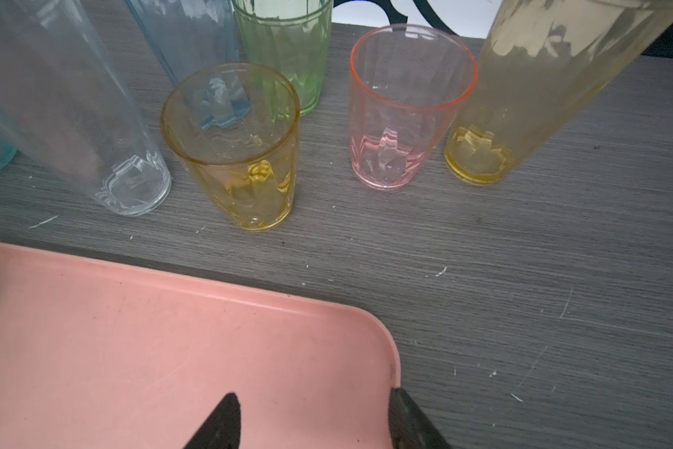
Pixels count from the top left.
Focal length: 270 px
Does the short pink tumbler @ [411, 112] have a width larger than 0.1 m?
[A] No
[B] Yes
A

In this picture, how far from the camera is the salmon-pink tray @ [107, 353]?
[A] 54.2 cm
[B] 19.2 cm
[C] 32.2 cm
B

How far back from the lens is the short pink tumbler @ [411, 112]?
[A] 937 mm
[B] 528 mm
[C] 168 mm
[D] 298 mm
C

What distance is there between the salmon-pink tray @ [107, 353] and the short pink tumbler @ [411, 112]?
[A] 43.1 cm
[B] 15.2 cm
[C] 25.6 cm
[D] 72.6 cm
C

